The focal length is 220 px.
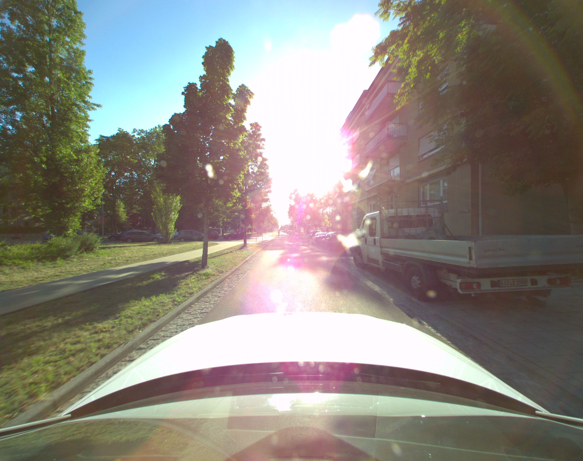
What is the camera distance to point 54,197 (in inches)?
598

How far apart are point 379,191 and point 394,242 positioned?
13.7 m

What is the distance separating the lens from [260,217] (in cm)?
5743

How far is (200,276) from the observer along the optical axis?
693cm

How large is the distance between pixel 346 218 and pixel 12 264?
92.5 ft

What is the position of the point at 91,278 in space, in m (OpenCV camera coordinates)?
(-5.97, 1.42, 6.37)

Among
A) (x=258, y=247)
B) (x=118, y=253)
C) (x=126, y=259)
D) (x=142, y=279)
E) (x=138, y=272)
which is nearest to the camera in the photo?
(x=142, y=279)

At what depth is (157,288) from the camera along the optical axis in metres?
5.59

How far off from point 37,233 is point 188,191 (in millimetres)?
55278

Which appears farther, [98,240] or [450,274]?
[98,240]

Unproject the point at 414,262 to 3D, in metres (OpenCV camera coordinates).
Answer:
(2.67, 0.74, 4.90)

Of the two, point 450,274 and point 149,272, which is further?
point 149,272

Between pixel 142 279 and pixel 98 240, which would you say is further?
pixel 98 240

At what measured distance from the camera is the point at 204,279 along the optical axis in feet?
21.7

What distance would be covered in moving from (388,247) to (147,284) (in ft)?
22.1

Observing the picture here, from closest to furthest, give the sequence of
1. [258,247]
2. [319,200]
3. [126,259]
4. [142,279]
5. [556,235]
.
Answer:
1. [556,235]
2. [142,279]
3. [126,259]
4. [258,247]
5. [319,200]

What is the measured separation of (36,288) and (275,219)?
66473mm

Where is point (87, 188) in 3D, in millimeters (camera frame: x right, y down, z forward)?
(-14965, -2890, 15691)

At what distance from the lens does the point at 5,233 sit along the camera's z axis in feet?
116

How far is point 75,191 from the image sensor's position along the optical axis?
15922mm

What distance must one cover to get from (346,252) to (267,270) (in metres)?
7.73

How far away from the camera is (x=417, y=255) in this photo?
473 centimetres

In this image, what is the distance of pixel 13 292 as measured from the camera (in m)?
4.97
